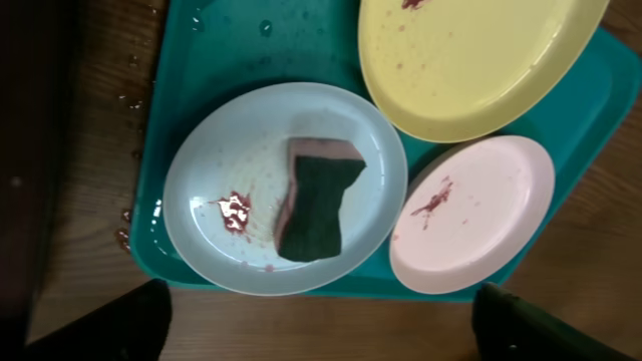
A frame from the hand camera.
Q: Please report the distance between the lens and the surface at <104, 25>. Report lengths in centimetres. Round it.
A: 18 cm
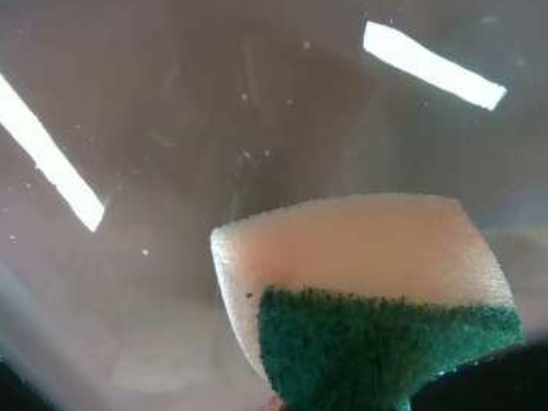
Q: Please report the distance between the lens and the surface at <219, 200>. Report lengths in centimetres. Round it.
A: 15 cm
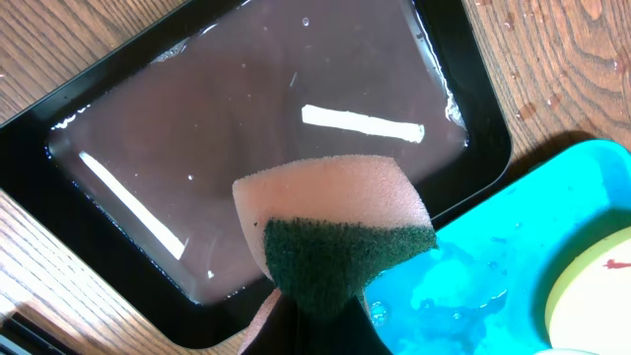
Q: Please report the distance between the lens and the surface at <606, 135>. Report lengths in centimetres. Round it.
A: 27 cm
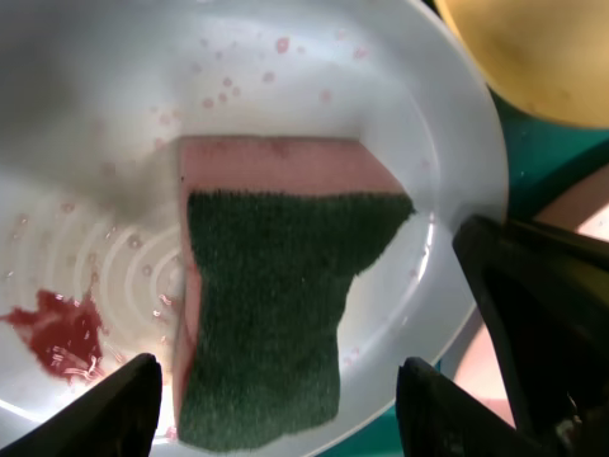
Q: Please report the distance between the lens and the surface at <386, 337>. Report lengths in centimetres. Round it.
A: 17 cm
